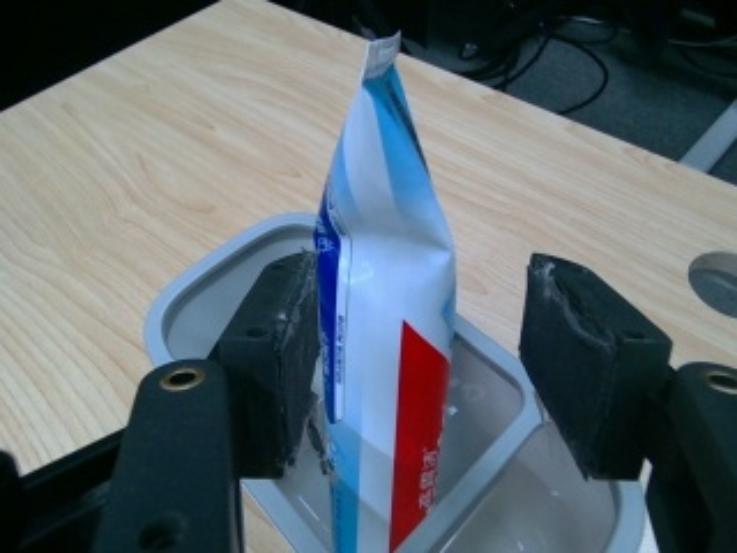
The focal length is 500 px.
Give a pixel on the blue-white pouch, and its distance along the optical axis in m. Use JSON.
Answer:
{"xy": [383, 286], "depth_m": 0.134}

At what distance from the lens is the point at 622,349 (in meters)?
0.07

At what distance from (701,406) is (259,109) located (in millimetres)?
413

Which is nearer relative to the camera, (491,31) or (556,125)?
(556,125)

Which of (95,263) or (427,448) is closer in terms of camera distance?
(427,448)

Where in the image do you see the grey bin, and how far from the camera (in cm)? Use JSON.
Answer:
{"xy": [199, 305], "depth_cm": 17.1}

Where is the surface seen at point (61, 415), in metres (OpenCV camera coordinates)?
(-0.163, 0.074, 0.268)

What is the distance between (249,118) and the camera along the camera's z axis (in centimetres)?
41.2

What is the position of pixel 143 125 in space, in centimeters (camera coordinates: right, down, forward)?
(-18.6, -12.5, 41.7)

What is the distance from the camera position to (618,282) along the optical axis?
29.2cm

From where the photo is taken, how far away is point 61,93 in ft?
1.49

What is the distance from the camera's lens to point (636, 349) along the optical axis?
72 millimetres

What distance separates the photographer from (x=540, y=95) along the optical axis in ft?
4.84

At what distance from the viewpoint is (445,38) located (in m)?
1.44

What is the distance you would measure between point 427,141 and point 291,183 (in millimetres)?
107

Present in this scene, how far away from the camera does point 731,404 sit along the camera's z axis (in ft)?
0.20

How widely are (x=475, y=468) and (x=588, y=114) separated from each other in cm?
150.5

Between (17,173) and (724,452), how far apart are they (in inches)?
18.40

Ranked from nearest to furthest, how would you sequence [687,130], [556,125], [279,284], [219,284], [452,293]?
[279,284] < [452,293] < [219,284] < [556,125] < [687,130]
